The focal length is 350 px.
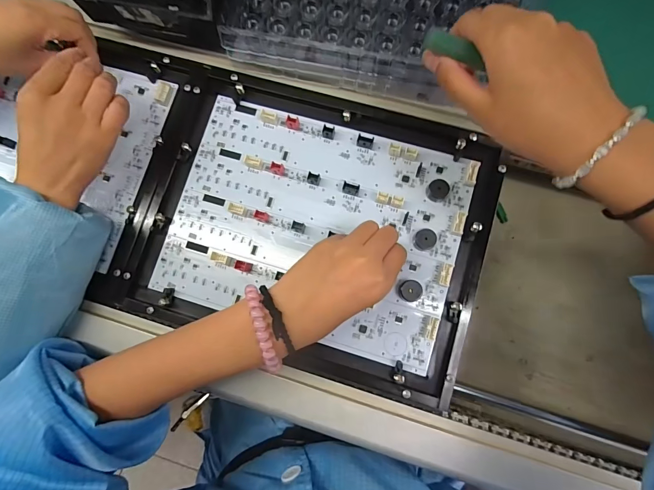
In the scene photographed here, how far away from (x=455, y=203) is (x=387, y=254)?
0.12m

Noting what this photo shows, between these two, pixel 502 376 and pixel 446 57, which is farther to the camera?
pixel 502 376

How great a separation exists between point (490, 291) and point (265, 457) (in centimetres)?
33.3

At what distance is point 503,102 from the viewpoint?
0.718 ft

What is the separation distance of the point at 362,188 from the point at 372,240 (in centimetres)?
9.5

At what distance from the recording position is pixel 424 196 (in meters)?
0.36

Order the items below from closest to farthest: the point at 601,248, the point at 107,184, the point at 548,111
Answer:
1. the point at 548,111
2. the point at 107,184
3. the point at 601,248

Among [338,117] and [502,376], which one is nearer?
[338,117]

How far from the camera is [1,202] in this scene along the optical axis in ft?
0.92

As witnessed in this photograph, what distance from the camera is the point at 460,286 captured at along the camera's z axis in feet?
1.12

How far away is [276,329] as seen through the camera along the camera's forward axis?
0.802 ft

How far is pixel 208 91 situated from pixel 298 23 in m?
0.12

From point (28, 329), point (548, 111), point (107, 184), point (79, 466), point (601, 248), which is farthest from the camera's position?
point (601, 248)

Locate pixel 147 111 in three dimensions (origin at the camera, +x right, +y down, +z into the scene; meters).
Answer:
(-0.202, -0.149, 0.389)

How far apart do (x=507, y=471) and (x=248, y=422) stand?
0.30m

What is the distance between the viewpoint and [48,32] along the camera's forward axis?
1.072 ft

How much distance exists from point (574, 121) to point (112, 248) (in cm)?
41.2

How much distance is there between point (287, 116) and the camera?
0.37 meters

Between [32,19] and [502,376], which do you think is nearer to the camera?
[32,19]

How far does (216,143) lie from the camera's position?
1.243 feet

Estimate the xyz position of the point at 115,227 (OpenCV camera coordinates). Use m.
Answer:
(-0.226, -0.019, 0.371)

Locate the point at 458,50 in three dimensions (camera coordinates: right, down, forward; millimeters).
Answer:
(92, -136, 242)

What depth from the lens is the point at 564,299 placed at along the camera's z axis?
1.451ft
